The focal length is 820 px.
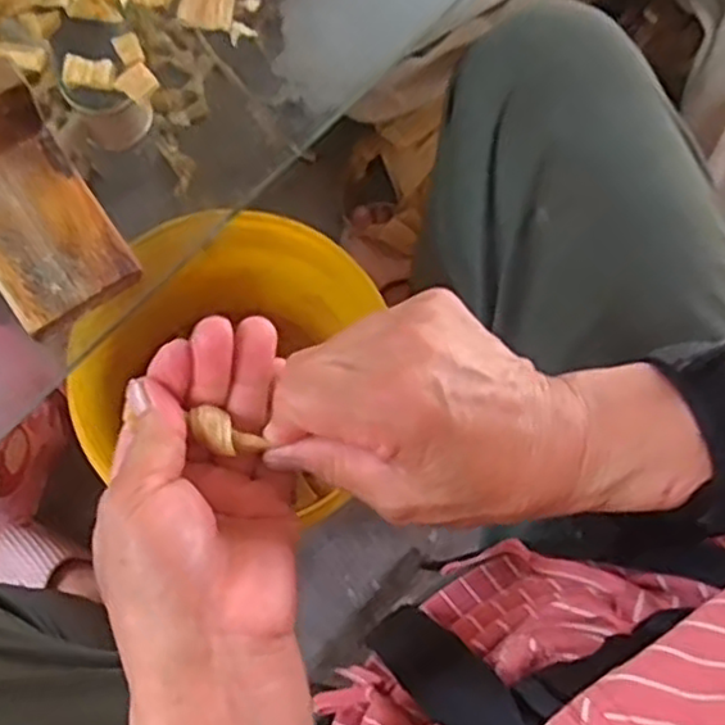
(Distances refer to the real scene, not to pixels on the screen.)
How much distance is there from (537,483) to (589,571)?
90 mm

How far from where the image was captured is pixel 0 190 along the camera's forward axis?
0.385 m

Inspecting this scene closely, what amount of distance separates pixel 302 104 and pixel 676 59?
457 millimetres

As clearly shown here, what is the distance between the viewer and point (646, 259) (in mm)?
435

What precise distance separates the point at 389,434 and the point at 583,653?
0.116m

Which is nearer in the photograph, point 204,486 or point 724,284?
point 204,486

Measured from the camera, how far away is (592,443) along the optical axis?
29.3cm

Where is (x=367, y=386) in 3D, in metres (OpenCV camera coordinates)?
(0.000, 0.009, 0.274)

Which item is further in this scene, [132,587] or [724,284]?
[724,284]

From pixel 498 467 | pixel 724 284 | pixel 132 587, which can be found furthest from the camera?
pixel 724 284

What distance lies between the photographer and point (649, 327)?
1.432ft

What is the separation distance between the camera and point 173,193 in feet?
2.917

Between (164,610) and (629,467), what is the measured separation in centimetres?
16.4

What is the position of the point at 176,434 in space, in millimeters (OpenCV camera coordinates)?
(-70, 27, 294)

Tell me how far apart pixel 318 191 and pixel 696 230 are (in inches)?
20.77

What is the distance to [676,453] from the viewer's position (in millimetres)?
292

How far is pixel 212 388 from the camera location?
30.9 centimetres

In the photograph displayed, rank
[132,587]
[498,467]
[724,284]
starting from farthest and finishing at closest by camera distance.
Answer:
[724,284]
[498,467]
[132,587]

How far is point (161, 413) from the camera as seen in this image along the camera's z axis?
29.8 cm

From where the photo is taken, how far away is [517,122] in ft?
1.473

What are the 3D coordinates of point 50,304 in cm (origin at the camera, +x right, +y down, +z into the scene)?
(-14.7, -2.6, 37.1)

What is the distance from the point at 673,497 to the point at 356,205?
66.0 cm
